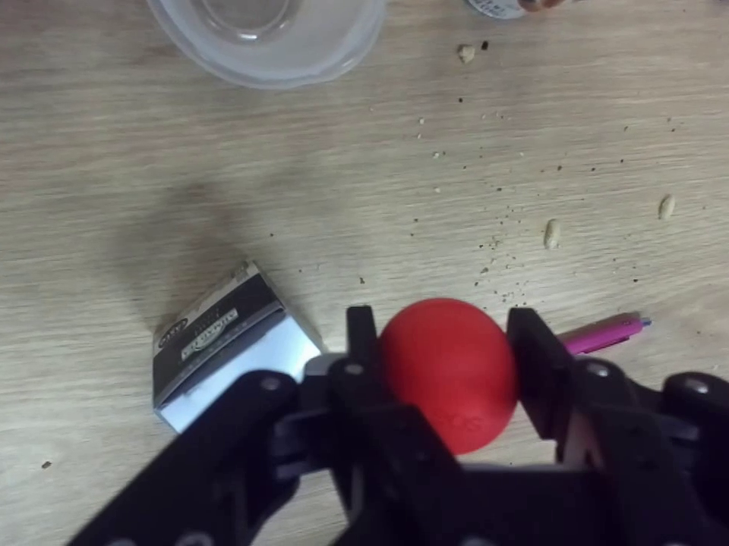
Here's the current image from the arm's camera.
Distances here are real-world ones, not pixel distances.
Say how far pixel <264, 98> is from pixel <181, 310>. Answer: 12 centimeters
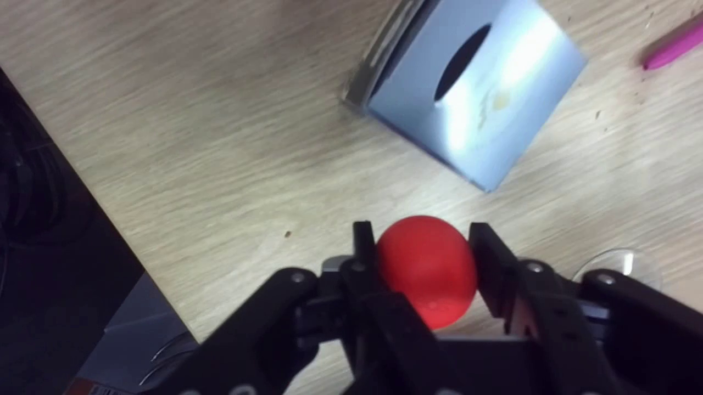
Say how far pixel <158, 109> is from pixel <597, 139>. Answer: 27 centimeters
